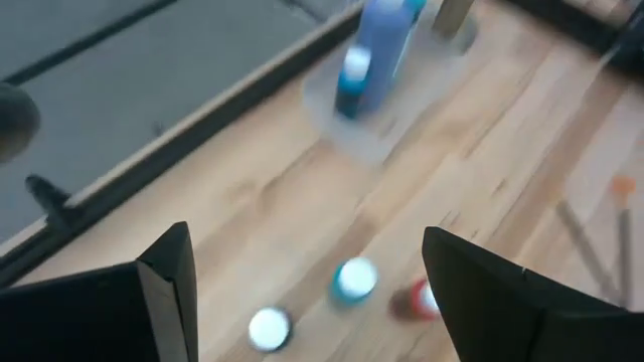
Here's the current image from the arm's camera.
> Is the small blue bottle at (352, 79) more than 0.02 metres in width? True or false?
true
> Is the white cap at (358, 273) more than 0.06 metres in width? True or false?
false
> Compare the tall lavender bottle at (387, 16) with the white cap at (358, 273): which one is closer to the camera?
That would be the white cap.
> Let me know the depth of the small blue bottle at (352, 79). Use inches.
I'd say 14.0 inches.
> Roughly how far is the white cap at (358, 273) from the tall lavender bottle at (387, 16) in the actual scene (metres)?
0.244 metres or so.
